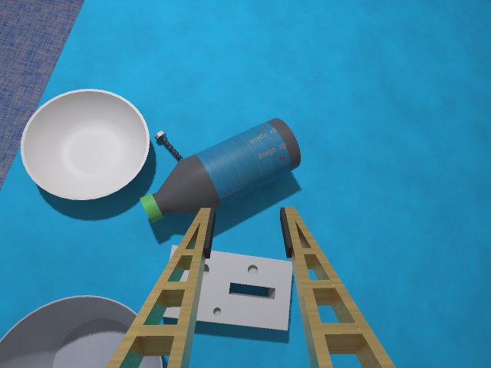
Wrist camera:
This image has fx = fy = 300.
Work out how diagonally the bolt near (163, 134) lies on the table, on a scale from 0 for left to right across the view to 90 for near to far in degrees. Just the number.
47
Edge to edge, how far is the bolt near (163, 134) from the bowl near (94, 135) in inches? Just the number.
0.6
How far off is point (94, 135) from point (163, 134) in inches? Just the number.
3.2
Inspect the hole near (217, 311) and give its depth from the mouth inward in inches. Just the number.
0.3
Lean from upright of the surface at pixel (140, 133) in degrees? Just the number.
37
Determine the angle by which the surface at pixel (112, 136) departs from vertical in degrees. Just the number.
90
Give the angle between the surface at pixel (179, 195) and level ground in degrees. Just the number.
34
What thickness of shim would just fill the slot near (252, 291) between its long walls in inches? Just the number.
0.5
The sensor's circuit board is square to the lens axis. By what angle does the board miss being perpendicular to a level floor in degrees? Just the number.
72
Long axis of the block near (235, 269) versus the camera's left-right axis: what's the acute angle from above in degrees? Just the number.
7
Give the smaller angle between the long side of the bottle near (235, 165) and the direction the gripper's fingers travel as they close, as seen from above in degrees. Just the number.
29
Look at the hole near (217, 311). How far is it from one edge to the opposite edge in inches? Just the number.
0.3
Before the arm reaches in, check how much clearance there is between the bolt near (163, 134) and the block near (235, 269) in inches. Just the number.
4.1
